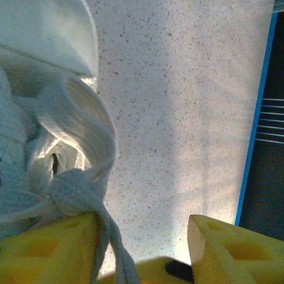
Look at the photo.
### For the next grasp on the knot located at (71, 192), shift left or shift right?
Left.

